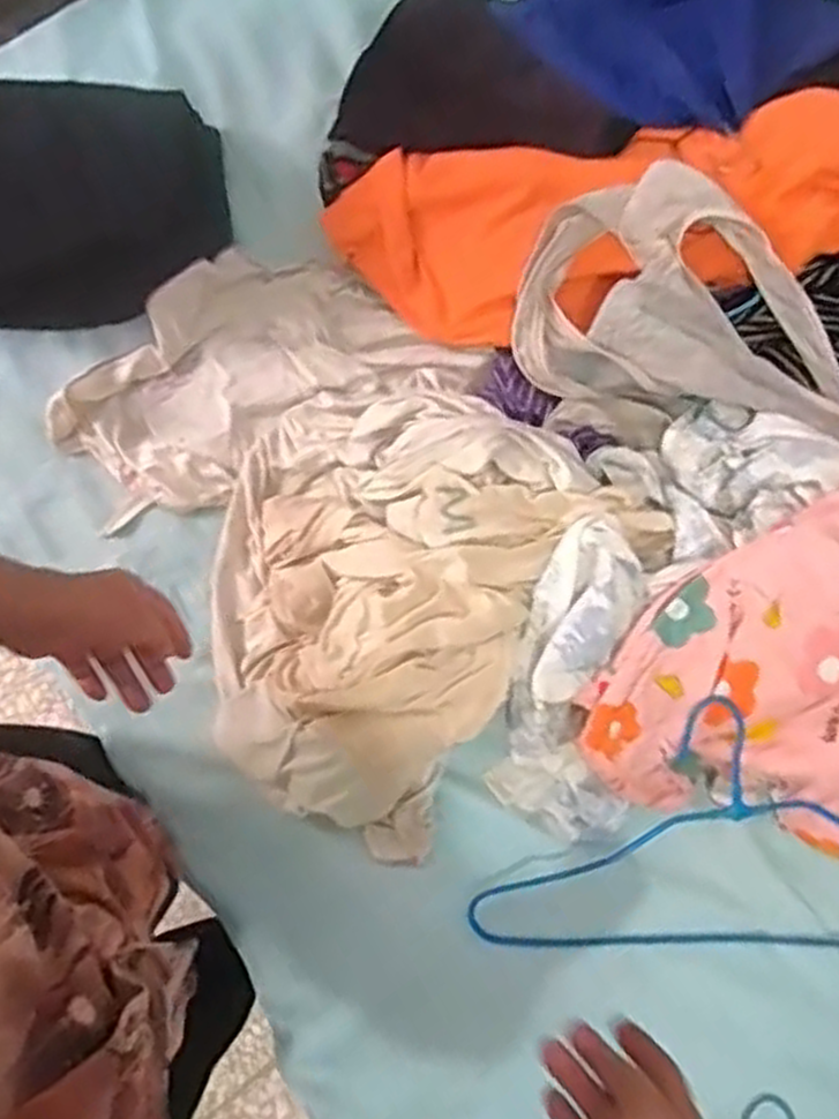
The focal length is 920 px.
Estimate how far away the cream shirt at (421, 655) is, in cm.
73.5
